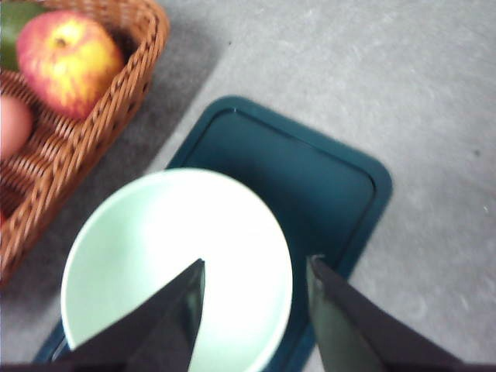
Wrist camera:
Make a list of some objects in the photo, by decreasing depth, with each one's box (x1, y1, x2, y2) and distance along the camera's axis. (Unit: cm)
1. brown egg: [0, 95, 33, 160]; 27.0 cm
2. green avocado: [0, 1, 47, 71]; 26.5 cm
3. dark teal tray: [168, 97, 391, 372]; 26.4 cm
4. light green bowl: [61, 169, 292, 372]; 23.9 cm
5. red yellow apple: [16, 10, 123, 119]; 23.4 cm
6. brown wicker basket: [0, 0, 170, 286]; 22.3 cm

